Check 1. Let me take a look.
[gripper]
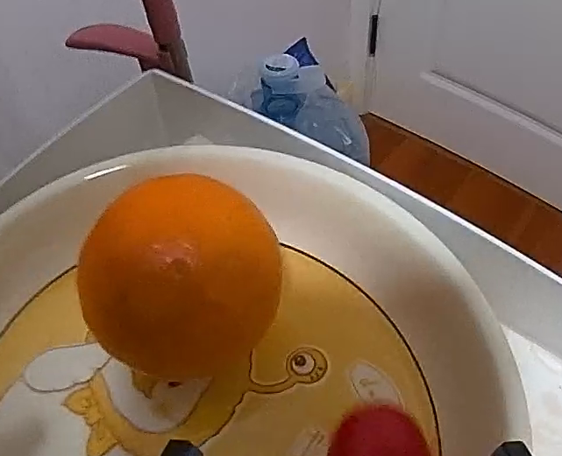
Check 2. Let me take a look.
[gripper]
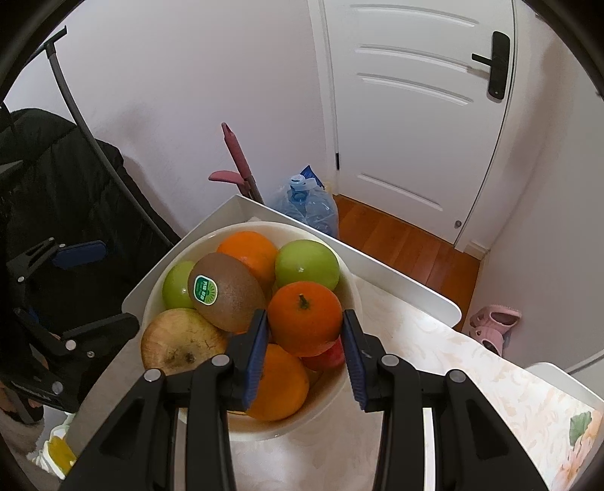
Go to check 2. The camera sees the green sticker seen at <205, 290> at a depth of 5.6 inches.
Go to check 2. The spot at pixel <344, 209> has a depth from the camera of 51.9 inches.
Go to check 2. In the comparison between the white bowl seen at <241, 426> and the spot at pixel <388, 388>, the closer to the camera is the spot at pixel <388, 388>.
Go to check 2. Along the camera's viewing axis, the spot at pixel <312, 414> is 5.0 inches out.
